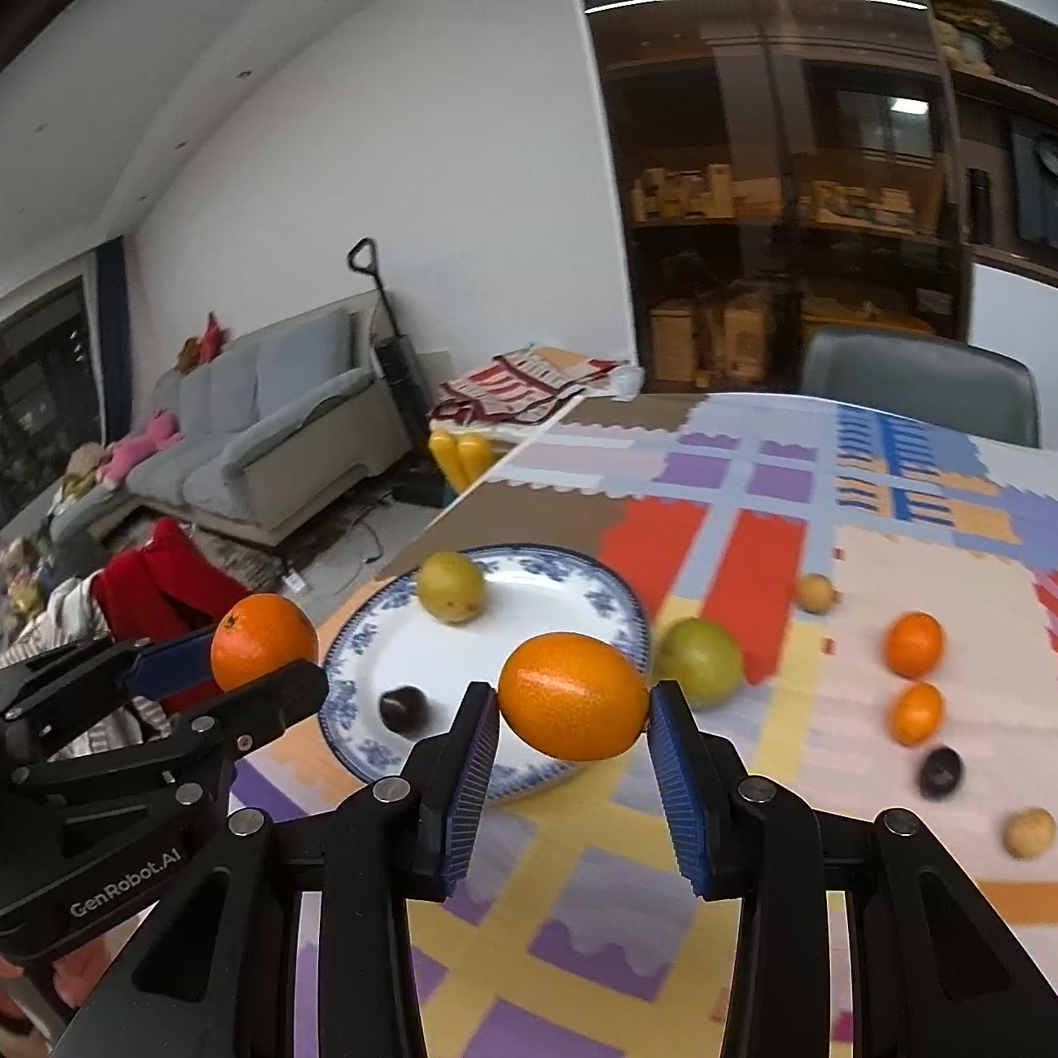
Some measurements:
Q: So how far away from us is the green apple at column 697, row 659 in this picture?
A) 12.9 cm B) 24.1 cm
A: B
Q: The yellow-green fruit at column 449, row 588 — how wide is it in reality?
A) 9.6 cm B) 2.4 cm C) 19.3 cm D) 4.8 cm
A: D
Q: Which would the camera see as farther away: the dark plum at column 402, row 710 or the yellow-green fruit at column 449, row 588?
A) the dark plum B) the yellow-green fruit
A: B
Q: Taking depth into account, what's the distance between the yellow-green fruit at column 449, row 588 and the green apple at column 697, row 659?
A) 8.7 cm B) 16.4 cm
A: B
